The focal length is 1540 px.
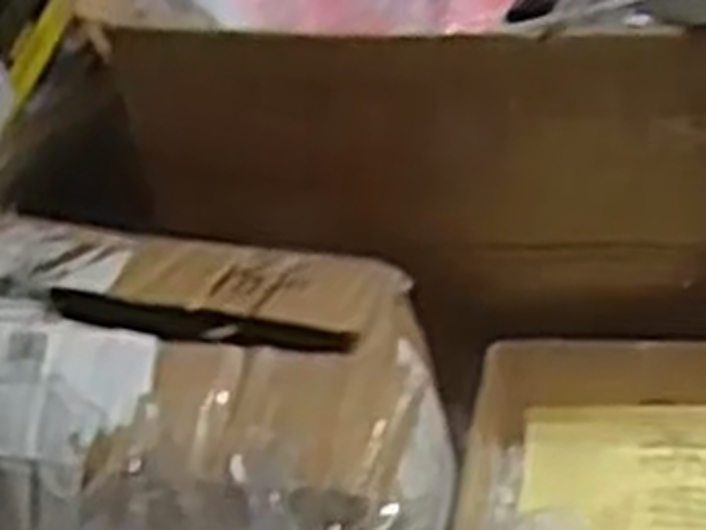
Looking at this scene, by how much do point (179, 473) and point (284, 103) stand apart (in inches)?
7.43

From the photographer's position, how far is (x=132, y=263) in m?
0.692

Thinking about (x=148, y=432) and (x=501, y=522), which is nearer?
(x=148, y=432)

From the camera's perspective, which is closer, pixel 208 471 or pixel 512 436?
pixel 208 471

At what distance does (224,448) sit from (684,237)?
10.14 inches

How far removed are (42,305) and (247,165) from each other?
0.449 ft

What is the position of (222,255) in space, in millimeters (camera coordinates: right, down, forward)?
(-56, -4, 700)

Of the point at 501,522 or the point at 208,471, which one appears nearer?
the point at 208,471

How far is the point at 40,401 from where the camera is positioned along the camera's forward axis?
625 mm

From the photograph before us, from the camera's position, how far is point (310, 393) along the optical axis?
628 millimetres

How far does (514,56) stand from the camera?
0.680 meters

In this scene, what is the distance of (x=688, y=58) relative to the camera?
0.681 m

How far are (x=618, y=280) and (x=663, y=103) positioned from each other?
0.099m

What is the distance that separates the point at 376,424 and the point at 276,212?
0.176 m

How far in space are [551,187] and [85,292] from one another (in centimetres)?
21.4

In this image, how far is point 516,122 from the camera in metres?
0.699

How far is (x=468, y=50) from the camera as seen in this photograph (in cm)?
67.8

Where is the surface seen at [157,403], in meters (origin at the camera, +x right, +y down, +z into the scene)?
(-0.075, 0.055, 0.626)

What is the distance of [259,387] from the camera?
0.632m

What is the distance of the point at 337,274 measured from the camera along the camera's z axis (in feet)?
2.231

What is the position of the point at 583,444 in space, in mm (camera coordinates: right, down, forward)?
(116, 91, 774)
